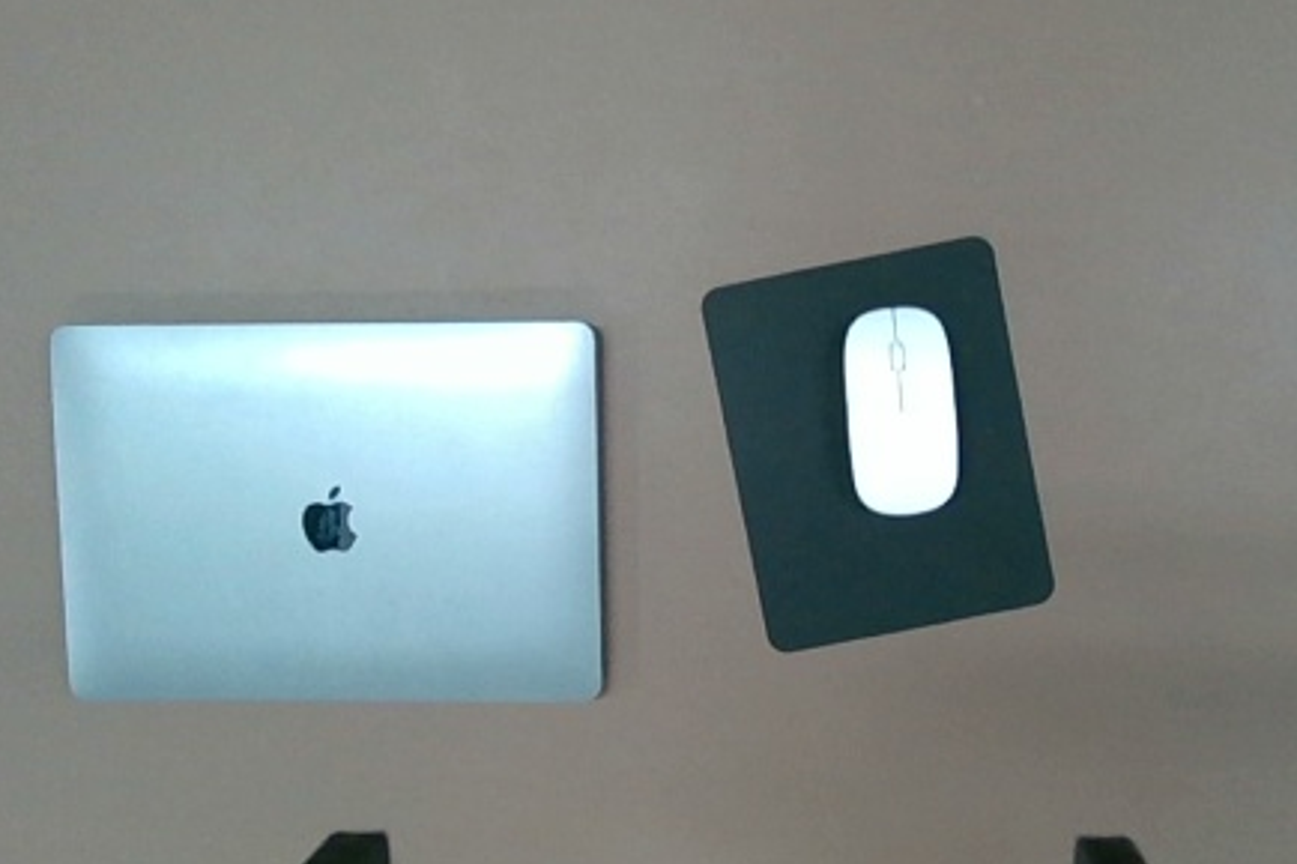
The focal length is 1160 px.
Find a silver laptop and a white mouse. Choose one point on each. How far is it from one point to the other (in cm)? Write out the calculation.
Silver laptop: at (312, 512), depth ~ 64.4 cm
White mouse: at (898, 369), depth ~ 63.3 cm
Offset across the image ~ 33.5 cm
Depth offset = 64.4 - 63.3 = 1.1 cm
Total distance = sqrt(offset across the image**2 + depth offset**2) = sqrt(33.5**2 + 1.1**2) = 33.5 cm
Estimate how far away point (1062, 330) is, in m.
0.644
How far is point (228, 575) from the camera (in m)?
0.648
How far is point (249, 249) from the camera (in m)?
0.642
